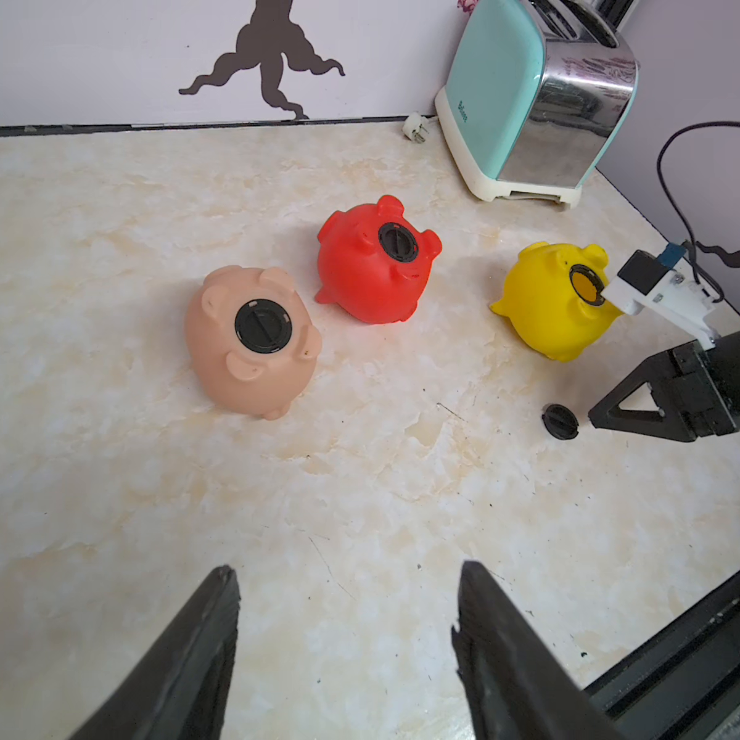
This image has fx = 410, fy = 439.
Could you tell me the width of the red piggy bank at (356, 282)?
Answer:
Close to 11.5 centimeters.
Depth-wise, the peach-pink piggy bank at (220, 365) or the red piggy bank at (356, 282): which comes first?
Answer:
The peach-pink piggy bank, I think.
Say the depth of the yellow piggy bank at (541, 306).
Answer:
It's 43.6 centimeters away.
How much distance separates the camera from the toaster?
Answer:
Estimated at 57.4 centimeters.
